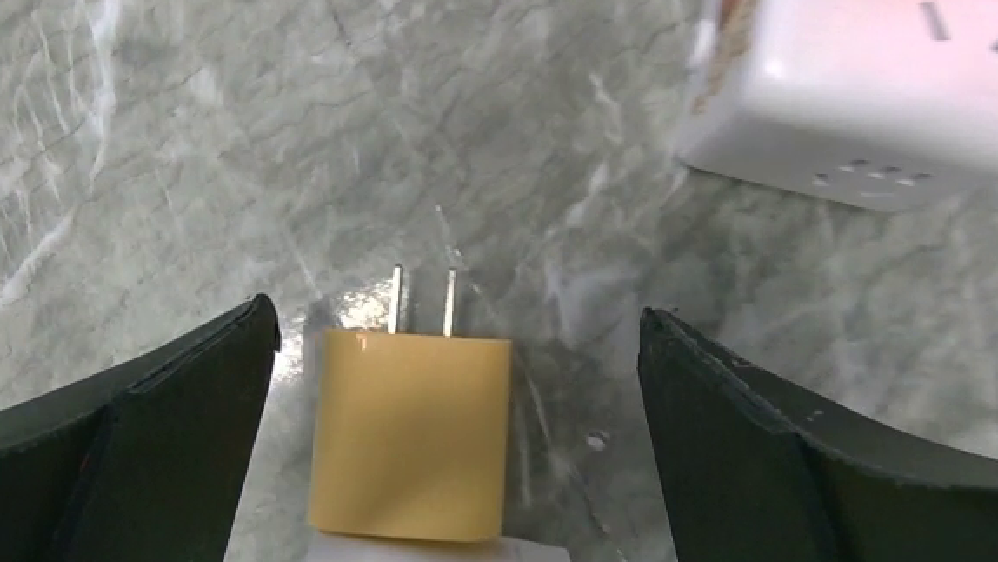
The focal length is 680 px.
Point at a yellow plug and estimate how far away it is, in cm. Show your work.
Pixel: (412, 404)
Opposite edges: (321, 398), (508, 409)
Apparent span = sqrt((508 - 321)**2 + (409 - 398)**2) = 187 px
True span ~ 4.0 cm
Distance from the camera = focal length * true span / apparent span = 680 * 4.0 / 187 = 14.5 cm
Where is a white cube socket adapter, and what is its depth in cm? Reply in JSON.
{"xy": [864, 79], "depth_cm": 11.9}
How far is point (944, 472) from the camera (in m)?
0.06
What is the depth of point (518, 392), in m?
0.17
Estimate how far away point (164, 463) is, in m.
0.10
